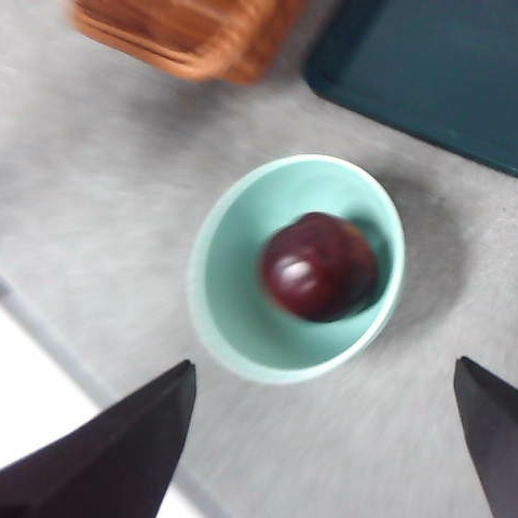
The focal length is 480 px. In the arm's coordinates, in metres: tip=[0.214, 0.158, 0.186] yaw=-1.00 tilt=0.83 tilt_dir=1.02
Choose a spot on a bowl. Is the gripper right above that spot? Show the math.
Bowl: pixel (264, 344)
Spot straight below the gripper: (450, 408)
Offset right in the image ≈ -0.088 m
Offset up in the image ≈ 0.031 m
Image right, in the arm's axes = (cos(yaw), sin(yaw)) = (cos(-1.00), sin(-1.00)) = (0.540, -0.841)
Image up, in the arm's axes = (-sin(yaw), cos(yaw)) = (0.841, 0.540)
Move = offset right × image right + offset up × image up = -0.088 × (0.540, -0.841) + 0.031 × (0.841, 0.540) = (-0.021, 0.091) m
Target = tip + move = (0.214, 0.158) + (-0.021, 0.091) = (0.193, 0.249) m
Length of the move = √((-0.021)² + 0.091²) = 0.093 m
Lined up (within 0.02 m)? 0.093 ≥ 0.02, so no
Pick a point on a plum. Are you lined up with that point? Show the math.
Plum: pixel (317, 263)
Spot straight below the gripper: (450, 408)
Offset right in the image ≈ -0.045 m
Offset up in the image ≈ 0.065 m
Image right, in the arm's axes = (cos(yaw), sin(yaw)) = (cos(-1.00), sin(-1.00)) = (0.540, -0.841)
Image up, in the arm's axes = (-sin(yaw), cos(yaw)) = (0.841, 0.540)
Move = offset right × image right + offset up × image up = -0.045 × (0.540, -0.841) + 0.065 × (0.841, 0.540) = (0.030, 0.073) m
Target = tip + move = (0.214, 0.158) + (0.030, 0.073) = (0.244, 0.231) m
Length of the move = √(0.030² + 0.073²) = 0.079 m
Lined up (within 0.02 m)? 0.079 ≥ 0.02, so no
